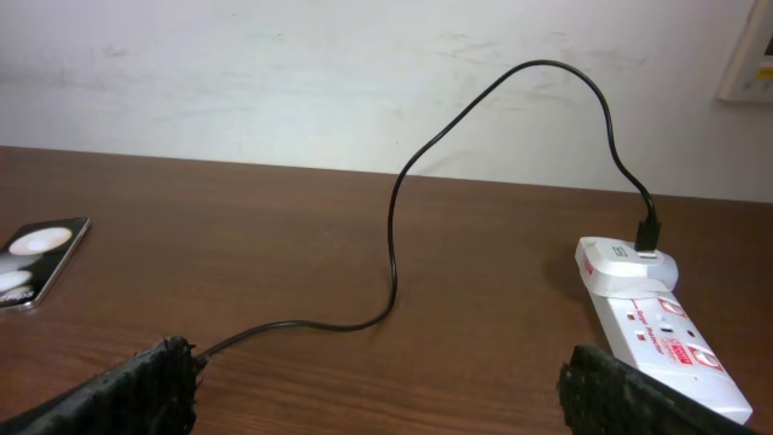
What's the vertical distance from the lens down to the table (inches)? 9.9 inches
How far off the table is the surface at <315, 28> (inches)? 8.3 inches
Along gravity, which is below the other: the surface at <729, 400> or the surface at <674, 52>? the surface at <729, 400>
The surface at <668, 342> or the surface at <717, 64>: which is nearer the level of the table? the surface at <668, 342>
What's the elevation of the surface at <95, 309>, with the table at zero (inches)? 0.0 inches
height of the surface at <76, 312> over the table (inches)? 0.0 inches
